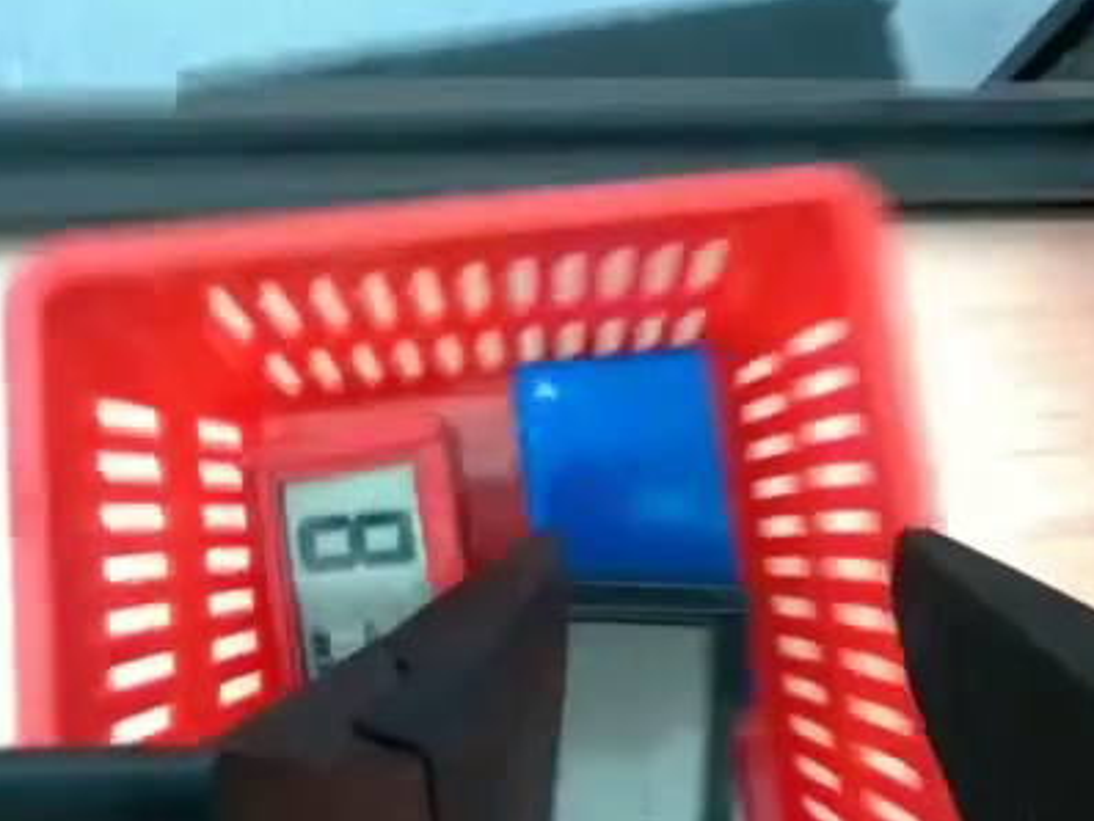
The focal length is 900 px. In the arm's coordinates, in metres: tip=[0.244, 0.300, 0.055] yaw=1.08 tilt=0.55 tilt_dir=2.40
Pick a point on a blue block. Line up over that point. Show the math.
Blue block: pixel (624, 461)
Where the gripper would land: (678, 560)
Gap right in the image ≈ -0.008 m
Gap up in the image ≈ 0.016 m
Image right, in the arm's axes = (cos(yaw), sin(yaw)) = (cos(1.08), sin(1.08)) = (0.471, 0.882)
Image up, in the arm's axes = (-sin(yaw), cos(yaw)) = (-0.882, 0.471)
Move = gap right × image right + gap up × image up = -0.008 × (0.471, 0.882) + 0.016 × (-0.882, 0.471) = (-0.018, 0.000) m
Target = tip + move = (0.244, 0.300) + (-0.018, 0.000) = (0.226, 0.300) m
Distance to move = √((-0.018)² + 0.000²) = 0.018 m
Lined up to begin with (within 0.02 m)? 0.018 < 0.02, so yes
